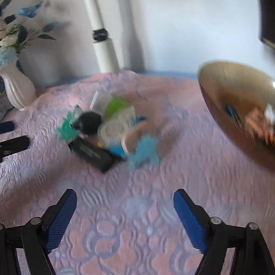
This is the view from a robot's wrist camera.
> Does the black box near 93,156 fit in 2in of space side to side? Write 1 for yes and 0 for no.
1
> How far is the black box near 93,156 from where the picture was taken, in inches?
The black box near 93,156 has a depth from the camera of 7.6in.
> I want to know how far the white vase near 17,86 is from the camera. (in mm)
Looking through the camera, the white vase near 17,86 is about 306mm away.
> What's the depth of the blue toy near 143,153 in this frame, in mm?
The range from the camera to the blue toy near 143,153 is 170mm.
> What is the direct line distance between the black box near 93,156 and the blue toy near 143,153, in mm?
A string stretched from the black box near 93,156 to the blue toy near 143,153 would measure 69mm.
